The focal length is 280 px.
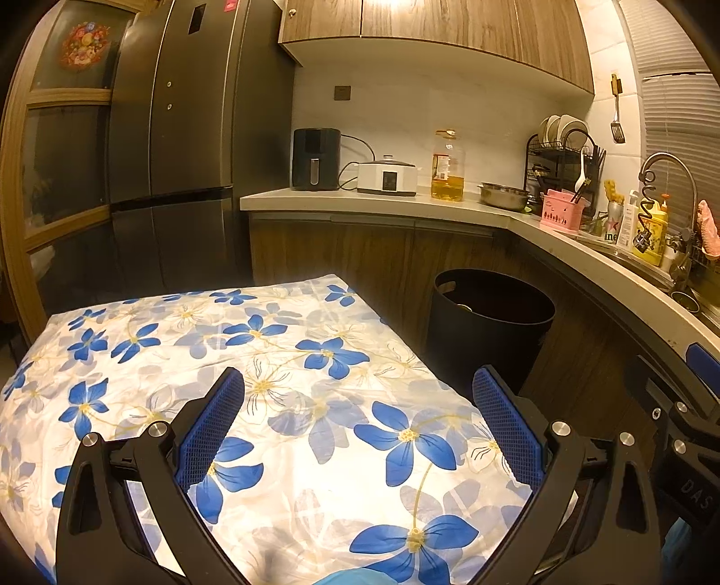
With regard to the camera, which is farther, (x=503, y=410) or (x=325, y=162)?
(x=325, y=162)

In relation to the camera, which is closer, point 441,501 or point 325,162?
point 441,501

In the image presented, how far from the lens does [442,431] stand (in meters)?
0.263

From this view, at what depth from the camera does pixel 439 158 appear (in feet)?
3.628

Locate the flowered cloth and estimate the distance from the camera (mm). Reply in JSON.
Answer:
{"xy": [233, 360], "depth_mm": 336}

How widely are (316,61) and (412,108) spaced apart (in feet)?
1.899

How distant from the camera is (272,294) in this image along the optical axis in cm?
57.3

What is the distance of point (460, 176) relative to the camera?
3.711 feet

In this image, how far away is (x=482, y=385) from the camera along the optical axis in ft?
0.328

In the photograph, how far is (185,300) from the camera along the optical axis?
480 millimetres

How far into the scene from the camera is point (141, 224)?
0.863 meters

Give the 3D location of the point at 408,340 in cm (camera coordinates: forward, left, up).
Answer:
(111.5, -20.6, -18.7)

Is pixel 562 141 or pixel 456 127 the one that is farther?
pixel 456 127

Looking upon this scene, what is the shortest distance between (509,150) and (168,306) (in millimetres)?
1639

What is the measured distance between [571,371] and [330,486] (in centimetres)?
57.9

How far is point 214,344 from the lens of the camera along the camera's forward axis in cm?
36.4

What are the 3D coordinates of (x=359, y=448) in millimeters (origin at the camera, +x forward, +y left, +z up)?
(242, -1, -150)

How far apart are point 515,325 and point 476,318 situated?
0.188 ft
